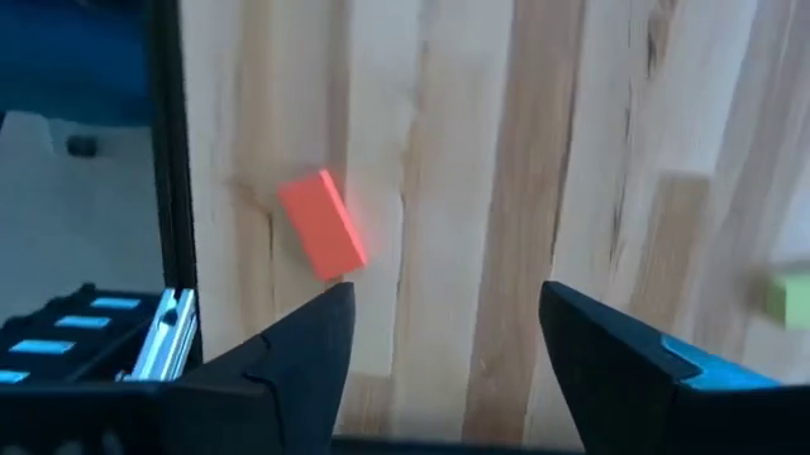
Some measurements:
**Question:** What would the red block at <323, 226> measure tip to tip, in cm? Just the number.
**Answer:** 6.1

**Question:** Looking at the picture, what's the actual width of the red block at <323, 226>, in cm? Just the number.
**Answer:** 3.1

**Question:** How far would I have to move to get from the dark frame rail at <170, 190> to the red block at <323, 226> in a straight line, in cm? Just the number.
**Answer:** 9.9

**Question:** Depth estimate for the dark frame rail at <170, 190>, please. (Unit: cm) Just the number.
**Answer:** 24.8

